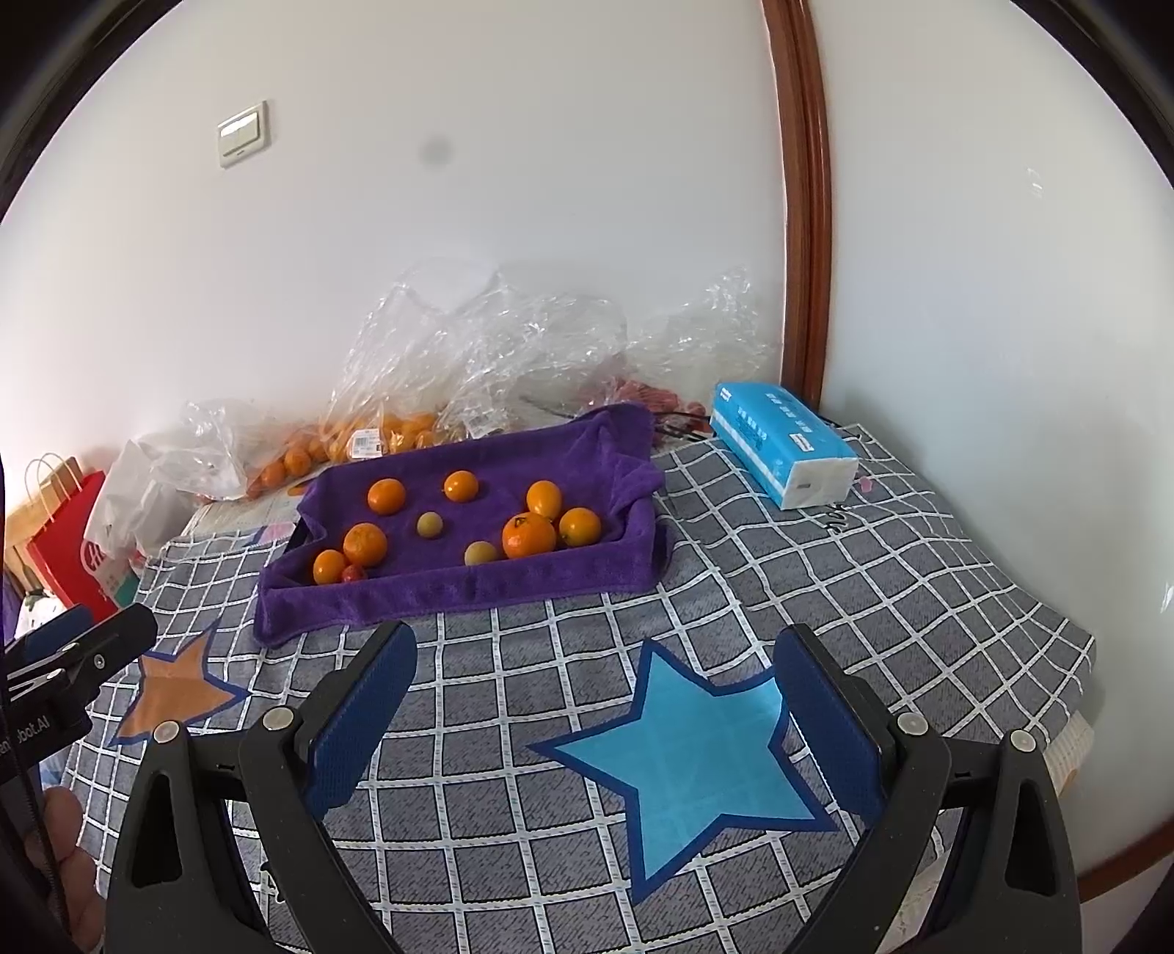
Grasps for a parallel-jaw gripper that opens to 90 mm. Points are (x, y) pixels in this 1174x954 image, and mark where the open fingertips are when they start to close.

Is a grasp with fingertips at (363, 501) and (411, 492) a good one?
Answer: Yes

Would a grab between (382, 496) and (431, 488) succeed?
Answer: No

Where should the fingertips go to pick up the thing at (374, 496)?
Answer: [[357, 507], [417, 485]]

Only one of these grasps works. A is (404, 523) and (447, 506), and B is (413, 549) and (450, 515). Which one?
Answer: B

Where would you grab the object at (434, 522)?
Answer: [[409, 540], [454, 522]]

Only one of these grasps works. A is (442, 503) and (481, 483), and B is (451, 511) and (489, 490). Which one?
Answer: A

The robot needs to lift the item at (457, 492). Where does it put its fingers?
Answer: [[433, 499], [494, 488]]

